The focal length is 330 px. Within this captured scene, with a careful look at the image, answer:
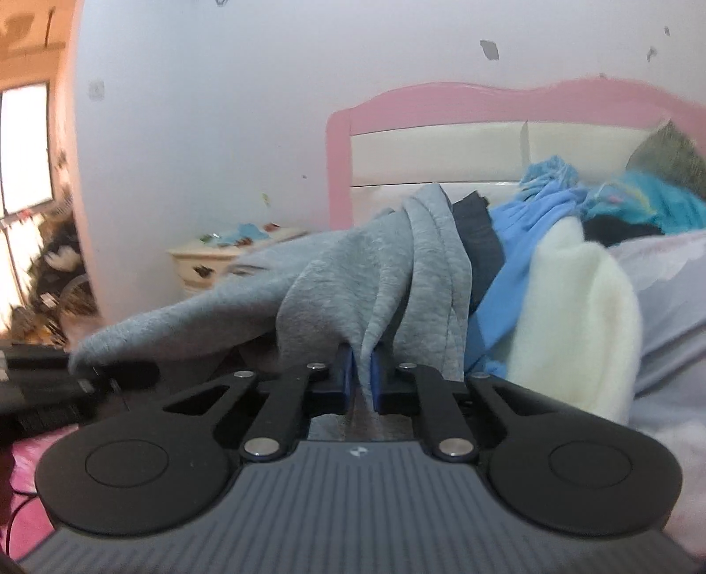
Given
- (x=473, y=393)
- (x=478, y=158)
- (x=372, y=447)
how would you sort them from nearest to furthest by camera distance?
(x=372, y=447) → (x=473, y=393) → (x=478, y=158)

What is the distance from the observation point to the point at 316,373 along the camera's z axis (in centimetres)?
10.0

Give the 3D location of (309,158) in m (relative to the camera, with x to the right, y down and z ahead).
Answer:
(-0.195, -0.544, 1.208)

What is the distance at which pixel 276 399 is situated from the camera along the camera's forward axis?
0.080 metres

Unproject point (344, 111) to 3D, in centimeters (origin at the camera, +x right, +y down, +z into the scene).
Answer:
(-5.1, -68.4, 107.8)

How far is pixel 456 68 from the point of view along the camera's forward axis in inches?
33.58

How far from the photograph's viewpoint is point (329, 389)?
9.5 cm

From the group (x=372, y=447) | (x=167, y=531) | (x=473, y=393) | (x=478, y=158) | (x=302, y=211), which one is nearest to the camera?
(x=167, y=531)

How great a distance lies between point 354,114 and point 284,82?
0.379 meters

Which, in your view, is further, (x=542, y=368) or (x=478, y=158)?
(x=478, y=158)

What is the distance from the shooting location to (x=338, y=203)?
1.204m

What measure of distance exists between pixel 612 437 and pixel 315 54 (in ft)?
4.678

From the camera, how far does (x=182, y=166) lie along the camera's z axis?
138.4 centimetres

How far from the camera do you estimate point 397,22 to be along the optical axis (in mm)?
871

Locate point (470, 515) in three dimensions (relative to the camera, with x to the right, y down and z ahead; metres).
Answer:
(0.018, 0.035, 0.042)

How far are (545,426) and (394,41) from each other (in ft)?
4.155

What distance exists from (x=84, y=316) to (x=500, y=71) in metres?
2.213

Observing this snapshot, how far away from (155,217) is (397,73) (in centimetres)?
123.7

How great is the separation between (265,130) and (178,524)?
4.858ft

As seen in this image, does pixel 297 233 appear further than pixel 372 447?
Yes

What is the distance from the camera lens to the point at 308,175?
48.52 inches

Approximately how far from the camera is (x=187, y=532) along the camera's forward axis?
0.036 metres

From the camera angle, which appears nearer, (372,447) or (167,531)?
(167,531)
